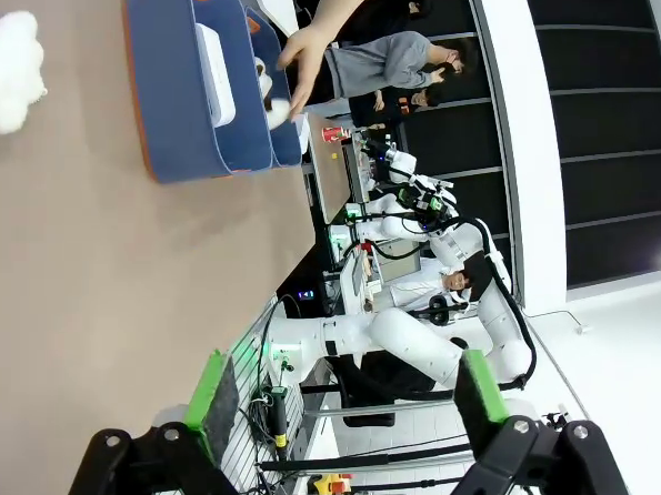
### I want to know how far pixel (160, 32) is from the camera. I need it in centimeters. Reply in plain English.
Pixel (160, 32) has a depth from the camera of 37.4 cm.

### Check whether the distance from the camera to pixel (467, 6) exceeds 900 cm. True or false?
False.

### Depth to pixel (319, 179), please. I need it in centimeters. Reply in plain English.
The depth of pixel (319, 179) is 198.6 cm.

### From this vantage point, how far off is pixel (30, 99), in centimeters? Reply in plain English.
The depth of pixel (30, 99) is 22.0 cm.

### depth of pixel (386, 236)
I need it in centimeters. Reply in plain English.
The camera sees pixel (386, 236) at a depth of 214.4 cm.

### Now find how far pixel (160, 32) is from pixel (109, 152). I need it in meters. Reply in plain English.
From pixel (109, 152) to pixel (160, 32) it is 0.147 m.

